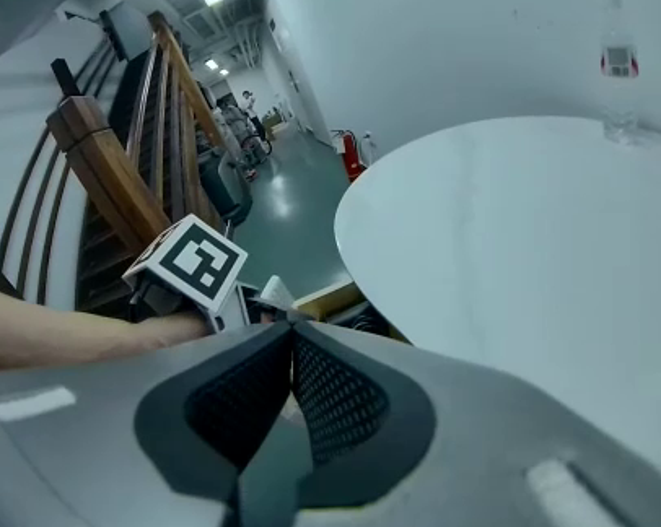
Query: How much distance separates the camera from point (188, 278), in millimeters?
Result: 169 millimeters
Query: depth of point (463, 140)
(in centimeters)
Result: 43.5 centimeters
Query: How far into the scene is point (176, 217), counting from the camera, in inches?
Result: 43.8 inches
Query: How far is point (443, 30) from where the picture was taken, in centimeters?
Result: 50.1 centimeters
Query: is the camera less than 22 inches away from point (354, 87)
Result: no
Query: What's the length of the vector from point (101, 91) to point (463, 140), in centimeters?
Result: 418.7 centimeters
